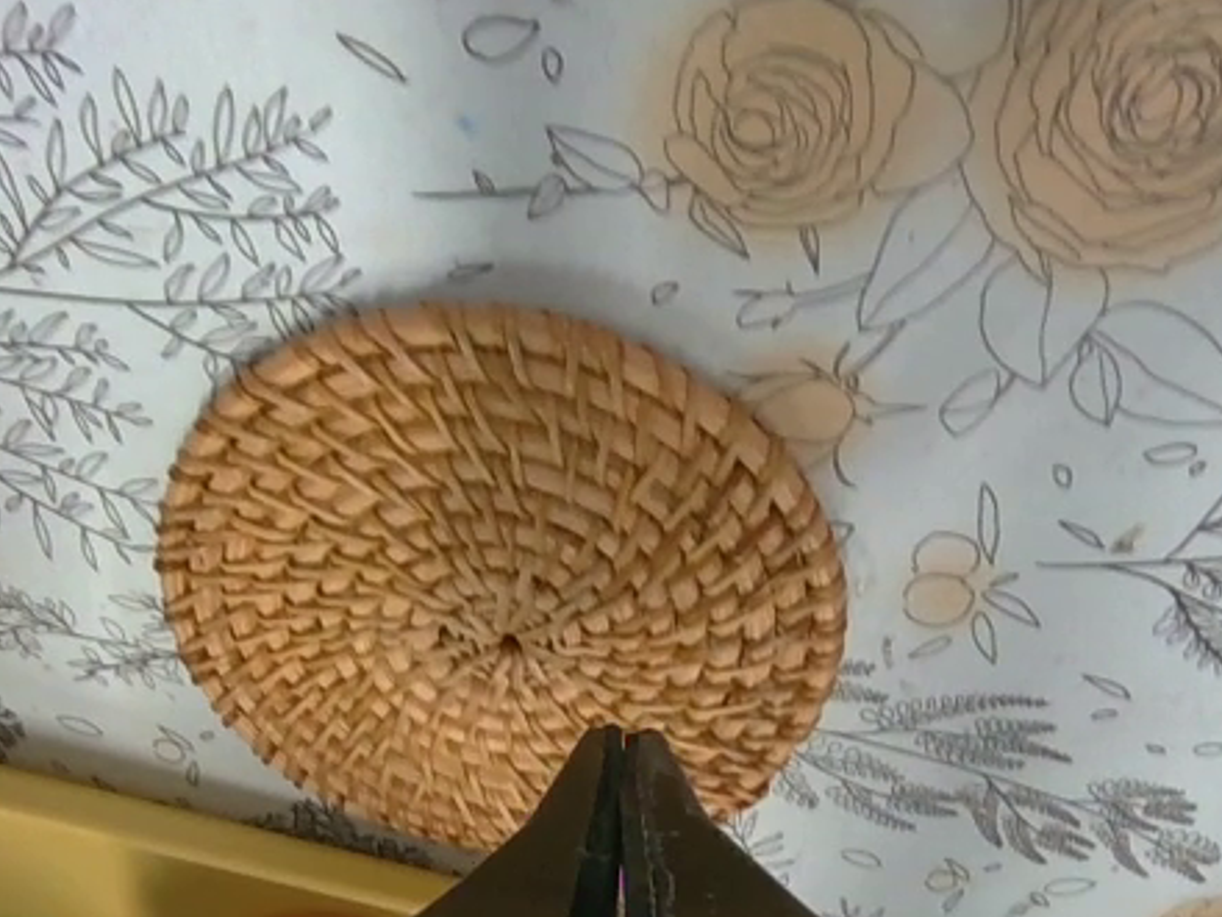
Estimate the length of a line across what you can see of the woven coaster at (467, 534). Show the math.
Physical span ≈ 10.3 cm
Edges: (170, 620), (824, 522)
Apparent span = √((824 − 170)² + (620 − 522)²) = 661 px
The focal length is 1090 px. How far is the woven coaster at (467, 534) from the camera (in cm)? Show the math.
Distance from the camera = focal length × physical span ÷ apparent span = 1090 × 10.3 ÷ 661 = 17.0 cm
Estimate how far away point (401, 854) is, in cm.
21.4
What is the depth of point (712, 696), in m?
0.173
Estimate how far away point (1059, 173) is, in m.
0.126
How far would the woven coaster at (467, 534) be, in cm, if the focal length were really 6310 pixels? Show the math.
Distance from the camera = focal length × physical span ÷ apparent span = 6310 × 10.3 ÷ 661 = 98.3 cm
